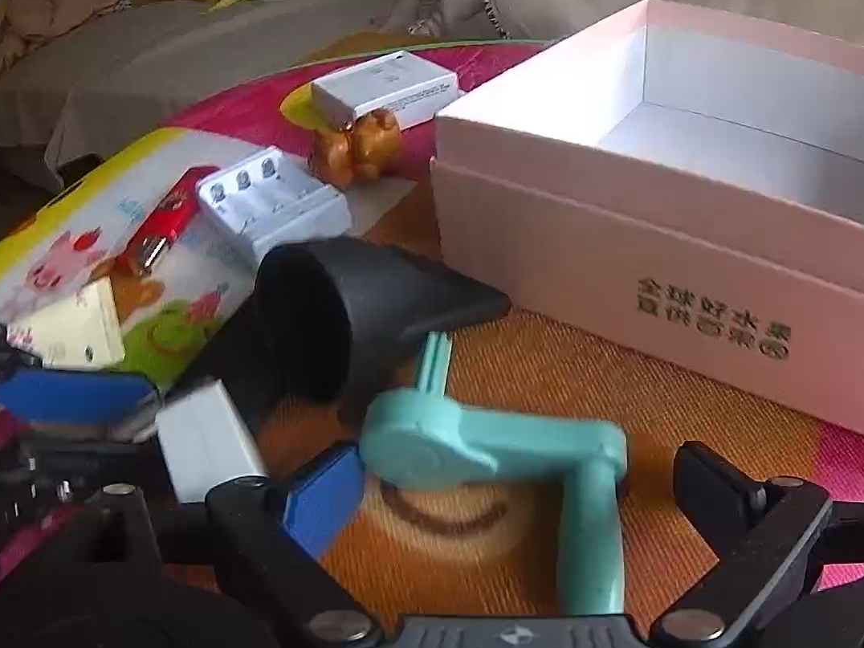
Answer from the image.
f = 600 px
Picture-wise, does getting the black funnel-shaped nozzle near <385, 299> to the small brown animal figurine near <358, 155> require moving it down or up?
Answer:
up
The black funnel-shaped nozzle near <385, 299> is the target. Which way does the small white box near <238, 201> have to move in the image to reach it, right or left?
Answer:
right
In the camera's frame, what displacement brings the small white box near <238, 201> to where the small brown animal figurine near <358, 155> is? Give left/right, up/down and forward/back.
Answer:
right by 0.061 meters, up by 0.019 meters, forward by 0.001 meters
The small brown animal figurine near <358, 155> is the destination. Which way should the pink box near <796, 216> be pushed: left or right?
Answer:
left
